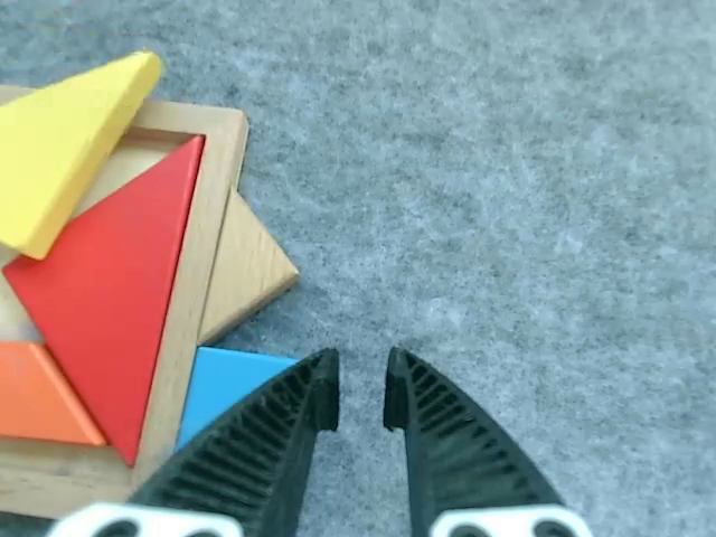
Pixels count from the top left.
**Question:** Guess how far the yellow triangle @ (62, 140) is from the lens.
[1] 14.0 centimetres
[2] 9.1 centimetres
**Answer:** [1]

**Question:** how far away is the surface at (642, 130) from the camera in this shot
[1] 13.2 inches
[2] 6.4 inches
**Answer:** [2]

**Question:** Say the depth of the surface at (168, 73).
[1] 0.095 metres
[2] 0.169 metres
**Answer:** [2]

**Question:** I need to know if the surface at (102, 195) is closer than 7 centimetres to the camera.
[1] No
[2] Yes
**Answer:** [1]

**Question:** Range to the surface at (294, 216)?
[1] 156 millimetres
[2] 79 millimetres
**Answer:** [1]

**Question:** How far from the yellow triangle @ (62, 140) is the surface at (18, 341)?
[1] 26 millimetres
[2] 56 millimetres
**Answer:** [2]

